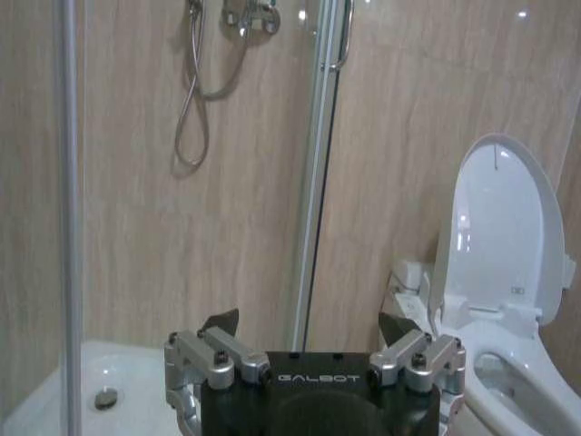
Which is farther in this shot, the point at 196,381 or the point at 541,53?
the point at 541,53

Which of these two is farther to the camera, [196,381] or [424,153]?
[424,153]

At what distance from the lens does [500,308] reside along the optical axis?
3.186 feet

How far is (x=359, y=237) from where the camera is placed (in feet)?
3.928

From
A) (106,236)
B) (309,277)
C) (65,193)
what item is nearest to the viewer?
(65,193)

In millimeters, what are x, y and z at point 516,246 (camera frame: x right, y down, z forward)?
(724, 63, 977)

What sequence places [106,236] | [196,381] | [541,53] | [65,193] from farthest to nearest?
[541,53], [106,236], [65,193], [196,381]

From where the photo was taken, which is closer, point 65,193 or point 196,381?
point 196,381

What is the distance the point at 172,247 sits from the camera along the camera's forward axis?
113.0 centimetres

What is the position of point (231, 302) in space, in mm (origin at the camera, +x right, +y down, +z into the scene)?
(-258, 239, 1175)

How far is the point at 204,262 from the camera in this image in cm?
114.9

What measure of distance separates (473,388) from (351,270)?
1.714ft

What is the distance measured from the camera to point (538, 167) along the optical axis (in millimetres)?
968

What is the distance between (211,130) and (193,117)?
0.073 m

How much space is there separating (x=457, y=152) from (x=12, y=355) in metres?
1.603

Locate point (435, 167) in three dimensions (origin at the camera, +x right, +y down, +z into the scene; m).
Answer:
(0.561, -0.163, 1.199)

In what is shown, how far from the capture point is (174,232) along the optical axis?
1126 mm

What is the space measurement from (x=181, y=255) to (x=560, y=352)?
1509mm

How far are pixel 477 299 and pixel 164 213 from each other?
111.5cm

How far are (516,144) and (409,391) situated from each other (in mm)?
1098

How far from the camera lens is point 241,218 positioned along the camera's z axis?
1.144 metres

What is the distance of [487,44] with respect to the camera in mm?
1172

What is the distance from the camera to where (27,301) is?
0.907 metres
